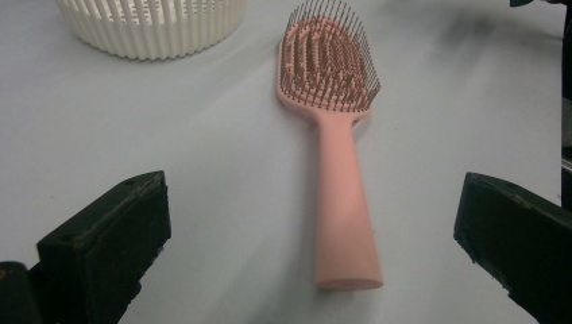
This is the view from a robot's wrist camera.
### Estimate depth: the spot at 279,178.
18.0 cm

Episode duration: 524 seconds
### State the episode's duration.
524 seconds

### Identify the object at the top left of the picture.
It is a white plastic basket or container with ribbed, slotted sides.

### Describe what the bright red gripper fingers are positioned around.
The gripper fingers are black, not red.

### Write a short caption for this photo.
Pink hairbrush between gripper fingers

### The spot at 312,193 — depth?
17.8 cm

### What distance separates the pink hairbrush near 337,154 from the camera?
16.6 cm

